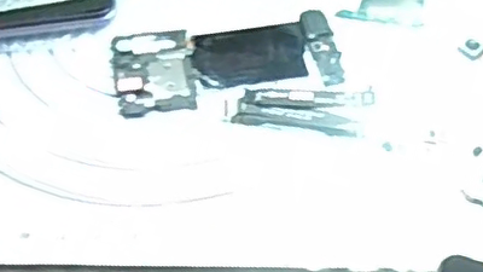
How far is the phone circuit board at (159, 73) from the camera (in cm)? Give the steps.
Opposite edges: (142, 33), (142, 116)
True span ≈ 5.3 cm
Span in the image = 116 - 33 = 83 px
Focal length ≈ 710 px
Distance from the camera = focal length · true span / span in the image = 710 · 5.3 / 83 = 45.3 cm
